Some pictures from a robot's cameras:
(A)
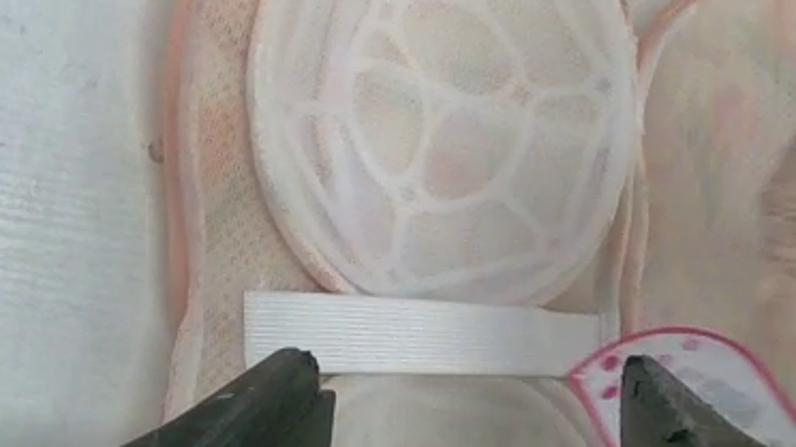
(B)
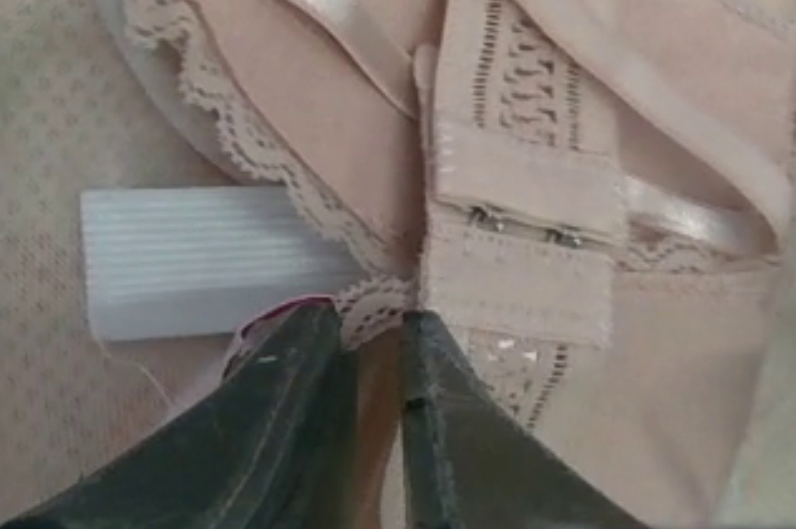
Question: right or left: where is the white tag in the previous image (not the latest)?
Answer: right

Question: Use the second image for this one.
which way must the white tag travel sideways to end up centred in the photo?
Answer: right

